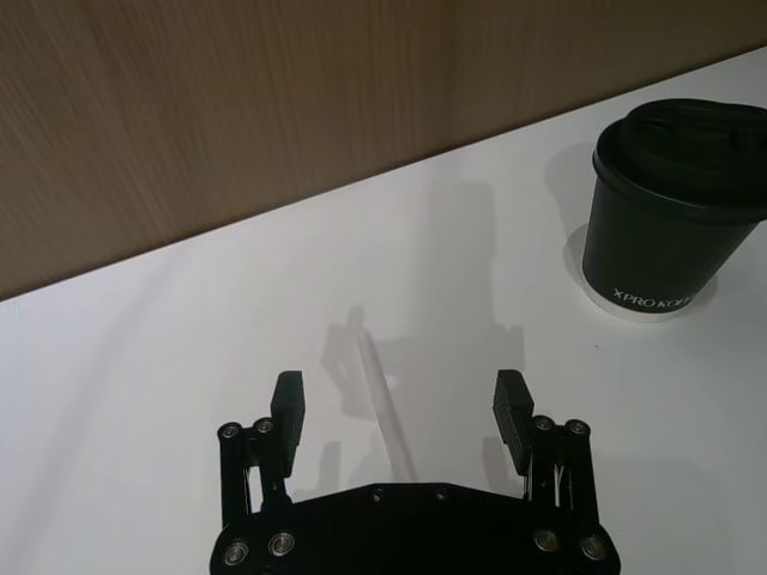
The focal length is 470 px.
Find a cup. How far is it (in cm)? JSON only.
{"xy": [680, 192], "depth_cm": 21.5}
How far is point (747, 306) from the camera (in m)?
0.29
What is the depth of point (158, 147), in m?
0.32
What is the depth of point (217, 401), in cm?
27.0
